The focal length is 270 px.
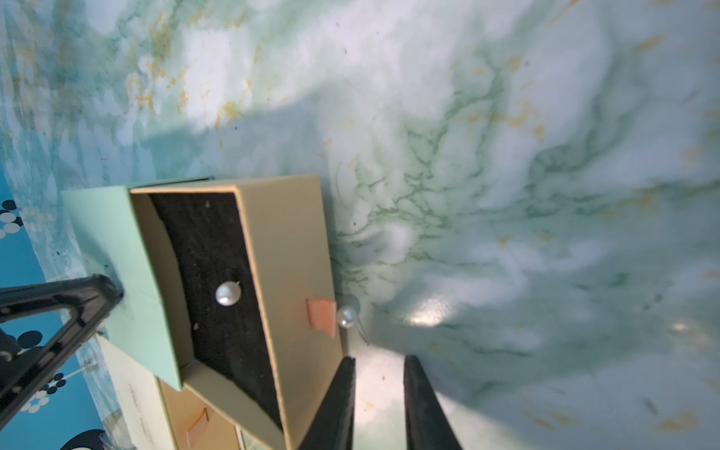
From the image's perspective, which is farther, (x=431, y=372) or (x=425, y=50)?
(x=431, y=372)

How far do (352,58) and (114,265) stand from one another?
0.152 meters

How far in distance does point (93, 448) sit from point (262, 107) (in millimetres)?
788

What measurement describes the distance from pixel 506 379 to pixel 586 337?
2.5 centimetres

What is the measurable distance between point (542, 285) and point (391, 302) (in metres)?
0.047

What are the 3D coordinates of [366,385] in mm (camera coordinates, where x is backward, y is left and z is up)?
(-111, -3, -62)

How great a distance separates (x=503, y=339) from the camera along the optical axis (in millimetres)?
77

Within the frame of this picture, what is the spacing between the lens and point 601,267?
0.060m

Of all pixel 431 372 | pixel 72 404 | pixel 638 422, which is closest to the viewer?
pixel 638 422

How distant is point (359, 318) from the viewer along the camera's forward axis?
4.12 inches

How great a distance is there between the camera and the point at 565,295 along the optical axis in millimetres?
66

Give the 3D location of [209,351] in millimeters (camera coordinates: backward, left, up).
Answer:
(-130, 71, -57)

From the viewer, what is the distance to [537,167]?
6.3cm

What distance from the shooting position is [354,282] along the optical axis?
0.102 m

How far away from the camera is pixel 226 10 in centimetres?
10.7

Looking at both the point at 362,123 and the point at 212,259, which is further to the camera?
the point at 212,259

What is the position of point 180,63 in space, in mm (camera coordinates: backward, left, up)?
(-131, 87, 73)

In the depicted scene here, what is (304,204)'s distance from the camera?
0.286 ft

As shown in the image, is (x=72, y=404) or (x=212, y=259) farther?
(x=72, y=404)

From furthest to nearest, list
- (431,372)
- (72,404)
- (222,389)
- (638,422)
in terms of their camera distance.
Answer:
1. (72,404)
2. (222,389)
3. (431,372)
4. (638,422)

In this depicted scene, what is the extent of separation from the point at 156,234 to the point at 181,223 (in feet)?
0.062

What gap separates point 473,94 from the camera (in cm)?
6.7

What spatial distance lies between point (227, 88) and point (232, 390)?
0.124 meters
